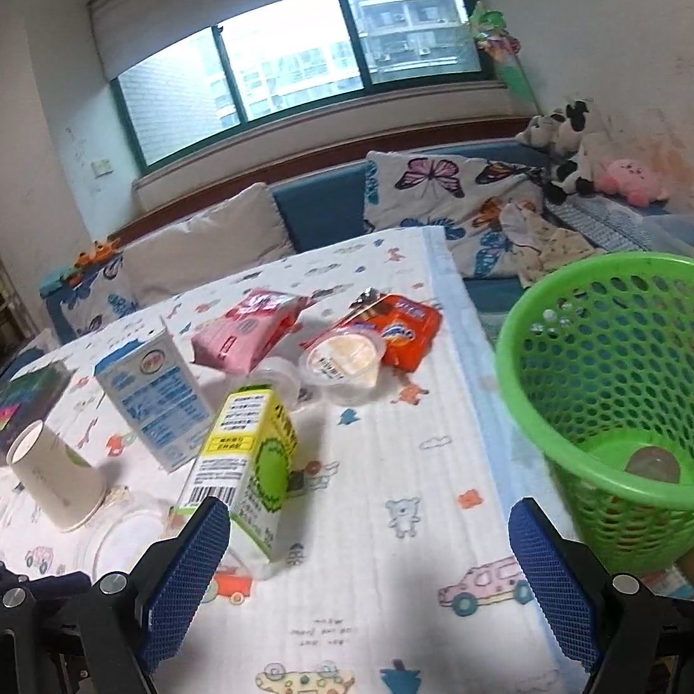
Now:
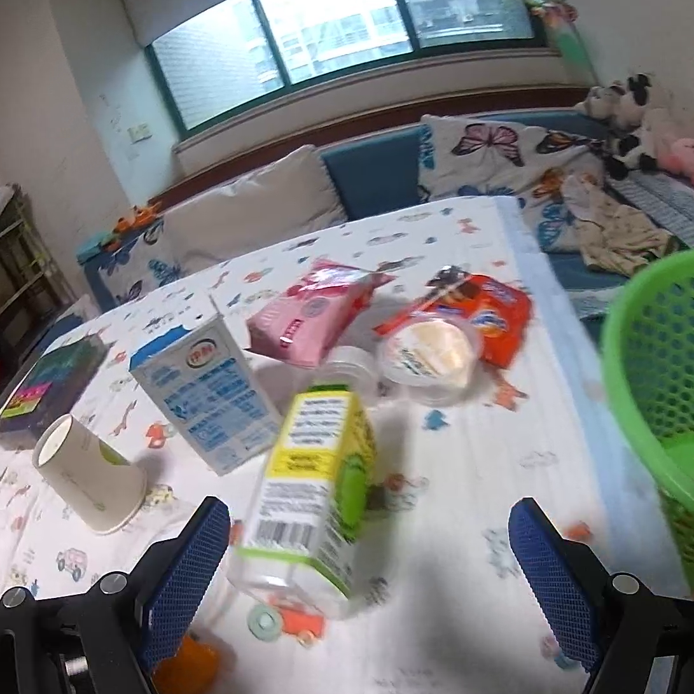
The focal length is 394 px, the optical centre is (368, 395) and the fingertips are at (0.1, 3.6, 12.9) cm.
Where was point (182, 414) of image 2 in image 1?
[136, 415]
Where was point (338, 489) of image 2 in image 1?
[256, 461]
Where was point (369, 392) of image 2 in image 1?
[292, 396]
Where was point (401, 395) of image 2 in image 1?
[320, 398]
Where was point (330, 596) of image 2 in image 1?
[256, 561]
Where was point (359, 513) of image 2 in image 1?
[281, 492]
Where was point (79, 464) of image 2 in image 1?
[48, 463]
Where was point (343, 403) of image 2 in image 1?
[264, 398]
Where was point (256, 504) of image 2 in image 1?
[191, 477]
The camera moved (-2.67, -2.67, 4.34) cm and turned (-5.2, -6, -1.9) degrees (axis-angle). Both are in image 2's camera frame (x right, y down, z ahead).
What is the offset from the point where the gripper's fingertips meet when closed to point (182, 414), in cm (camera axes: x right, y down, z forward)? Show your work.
In image 1: (136, 415)
Lens distortion: large, but it has little effect on this depth
With the camera's turn undone = (136, 415) rotated by (5.2, 6, 1.9) degrees = (189, 372)
Parallax in y = 372 - 414 = -42 px
Pixels from centre = 372 - 395 = -23 px
Depth = (focal length * move down - pixels from centre * move ahead) / parallax = (394 * (-2.67) - (-23) * 4.34) / (-42) = (-1051.98 - (-99.82)) / (-42) = -952.16 / (-42) = 22.7 cm
Right of the camera ~ -11.8 cm
Down from the camera ~ 1.2 cm
From the fingertips = (right, down, depth) - fingertips = (-11.8, 1.2, 22.7) - (0.1, 3.6, 12.9) = (-11.9, -2.4, 9.8) cm
Would closing now pinch that exact spot? no
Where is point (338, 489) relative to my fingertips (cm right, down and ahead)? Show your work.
In image 1: (256, 461)
Lens distortion: small
With the camera's turn undone = (256, 461) rotated by (5.2, 6, 1.9) degrees = (299, 421)
Parallax in y = 421 - 489 = -68 px
Pixels from centre = 421 - 395 = 26 px
Depth = (focal length * move down - pixels from centre * move ahead) / parallax = (394 * (-2.67) - 26 * 4.34) / (-68) = (-1051.98 - 112.84) / (-68) = -1164.82 / (-68) = 17.1 cm
Right of the camera ~ -1.4 cm
Down from the camera ~ 4.2 cm
From the fingertips = (right, down, depth) - fingertips = (-1.4, 4.2, 17.1) - (0.1, 3.6, 12.9) = (-1.5, 0.6, 4.2) cm
Would closing now pinch that exact spot? no
